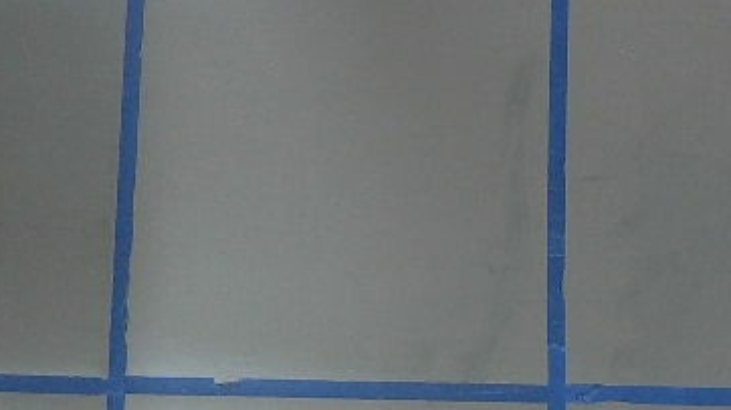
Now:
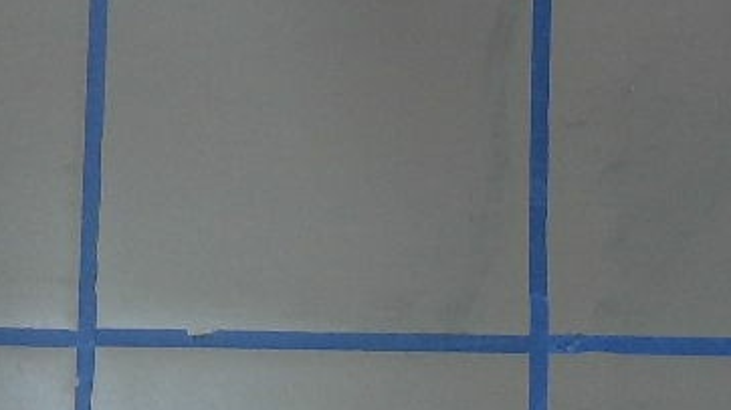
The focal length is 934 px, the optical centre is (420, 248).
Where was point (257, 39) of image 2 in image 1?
[284, 97]
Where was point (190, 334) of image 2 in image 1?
[217, 382]
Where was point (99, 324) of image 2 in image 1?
[129, 372]
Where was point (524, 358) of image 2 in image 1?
[542, 407]
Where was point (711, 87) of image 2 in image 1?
[724, 143]
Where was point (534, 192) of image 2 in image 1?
[551, 245]
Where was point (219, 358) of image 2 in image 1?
[244, 406]
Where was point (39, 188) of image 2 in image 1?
[72, 240]
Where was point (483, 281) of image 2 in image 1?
[502, 332]
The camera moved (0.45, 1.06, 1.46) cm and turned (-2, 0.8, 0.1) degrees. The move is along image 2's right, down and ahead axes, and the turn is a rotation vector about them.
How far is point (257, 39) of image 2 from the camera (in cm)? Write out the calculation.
Match in image 1: (284, 97)
Lens distortion: small
Corrected for the turn = (284, 97) rotated by (2, -0.8, -0.1) degrees = (269, 63)
Parallax in y = 63 − 39 = 24 px
Pixels from centre = 63 − 248 = -185 px
Depth = (focal length × move down − pixels from centre × move ahead) ÷ parallax = (934 × 1.06 − (-185) × 1.46) ÷ 24 = (990.04 − (-270.1)) ÷ 24 = 1260.14 ÷ 24 = 52.5 cm
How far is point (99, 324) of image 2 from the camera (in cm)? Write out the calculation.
Match in image 1: (129, 372)
Lens distortion: small
Corrected for the turn = (129, 372) rotated by (2, -0.8, -0.1) degrees = (116, 340)
Parallax in x = 116 − 99 = 17 px
Pixels from centre = 116 − 420 = -304 px
Depth = (focal length × move right − pixels from centre × move ahead) ÷ parallax = (934 × 0.45 − (-304) × 1.46) ÷ 17 = (420.3 − (-443.84)) ÷ 17 = 864.14 ÷ 17 = 50.8 cm
